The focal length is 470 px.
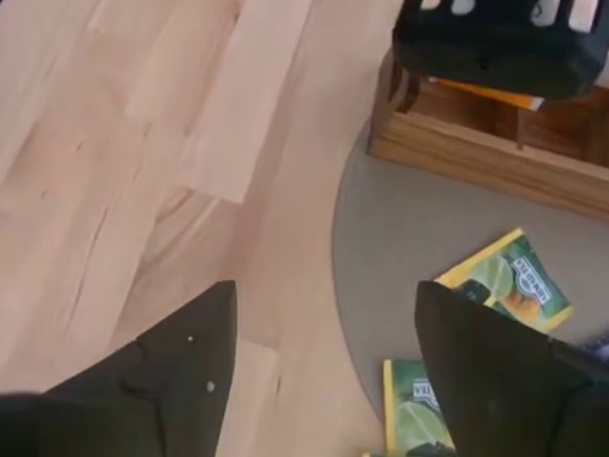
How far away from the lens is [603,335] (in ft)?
1.034

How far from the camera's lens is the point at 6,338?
243mm

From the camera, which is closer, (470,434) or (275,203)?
(470,434)

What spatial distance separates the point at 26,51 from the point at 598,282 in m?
0.414

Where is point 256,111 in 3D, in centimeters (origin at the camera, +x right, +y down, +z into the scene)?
(-3.3, -7.9, 31.4)

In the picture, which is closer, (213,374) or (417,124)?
(213,374)

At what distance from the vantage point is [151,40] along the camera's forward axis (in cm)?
31.4

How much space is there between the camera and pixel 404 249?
305 mm

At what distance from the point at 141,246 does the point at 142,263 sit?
1.0 centimetres

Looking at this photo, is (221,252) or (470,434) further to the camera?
(221,252)

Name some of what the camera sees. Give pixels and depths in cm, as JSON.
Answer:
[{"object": "yellow-green sachets", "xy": [506, 283], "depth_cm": 30.5}]

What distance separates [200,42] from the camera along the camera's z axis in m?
0.321

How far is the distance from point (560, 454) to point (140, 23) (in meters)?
0.340

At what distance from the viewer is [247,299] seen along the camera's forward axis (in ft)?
0.906

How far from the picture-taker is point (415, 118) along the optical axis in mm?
277

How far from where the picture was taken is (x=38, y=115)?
0.927ft

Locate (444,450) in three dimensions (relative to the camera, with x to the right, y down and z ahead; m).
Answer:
(0.079, 0.125, 0.267)

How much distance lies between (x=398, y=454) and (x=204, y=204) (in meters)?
0.184
